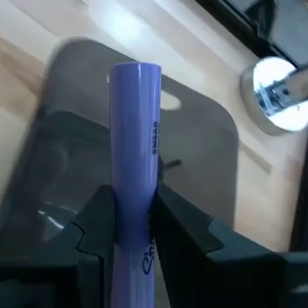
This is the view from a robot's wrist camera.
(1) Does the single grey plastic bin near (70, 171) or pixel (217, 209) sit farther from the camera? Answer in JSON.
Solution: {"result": "pixel (217, 209)"}
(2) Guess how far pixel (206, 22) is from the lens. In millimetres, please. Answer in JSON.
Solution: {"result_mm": 365}
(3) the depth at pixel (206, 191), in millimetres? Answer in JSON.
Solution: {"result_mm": 283}
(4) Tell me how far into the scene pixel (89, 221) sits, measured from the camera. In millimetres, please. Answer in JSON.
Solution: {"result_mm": 73}
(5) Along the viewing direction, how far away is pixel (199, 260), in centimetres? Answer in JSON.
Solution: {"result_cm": 6.7}
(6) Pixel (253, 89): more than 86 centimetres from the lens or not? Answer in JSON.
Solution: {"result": false}
